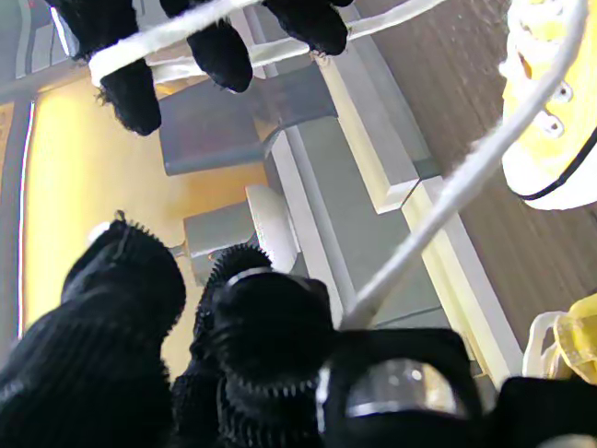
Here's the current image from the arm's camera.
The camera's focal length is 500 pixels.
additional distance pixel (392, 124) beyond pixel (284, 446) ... 573 millimetres
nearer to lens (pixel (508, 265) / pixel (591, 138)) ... Pixel (591, 138)
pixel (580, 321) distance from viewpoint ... 212 millimetres
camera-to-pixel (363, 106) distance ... 662 millimetres
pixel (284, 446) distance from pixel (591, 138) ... 184 millimetres
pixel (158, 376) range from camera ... 68 millimetres
